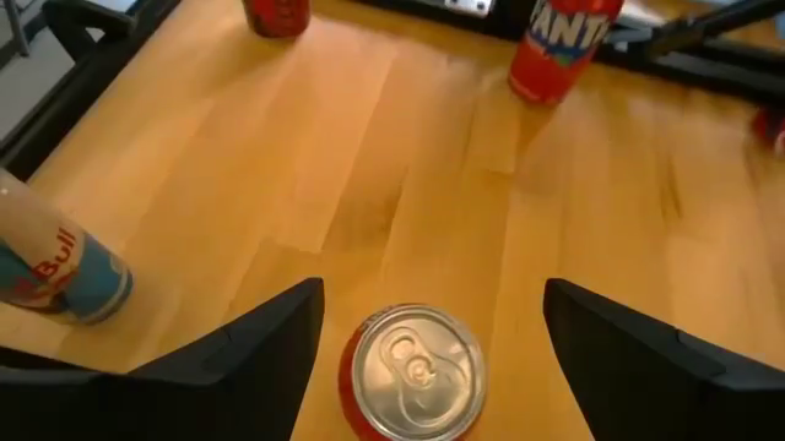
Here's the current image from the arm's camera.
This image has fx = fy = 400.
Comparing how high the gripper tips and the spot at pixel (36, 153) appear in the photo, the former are lower.
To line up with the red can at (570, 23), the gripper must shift right.
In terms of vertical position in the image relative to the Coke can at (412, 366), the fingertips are further up.
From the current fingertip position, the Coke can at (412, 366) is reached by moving 0.4 cm to the left, 5.2 cm down and 3.3 cm forward.
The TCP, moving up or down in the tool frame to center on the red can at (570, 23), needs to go 10.0 cm up.
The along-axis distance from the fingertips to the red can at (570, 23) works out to 26.4 cm.
